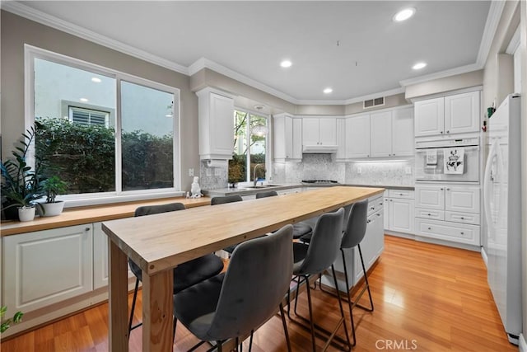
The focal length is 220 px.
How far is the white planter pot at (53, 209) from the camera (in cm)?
203.3
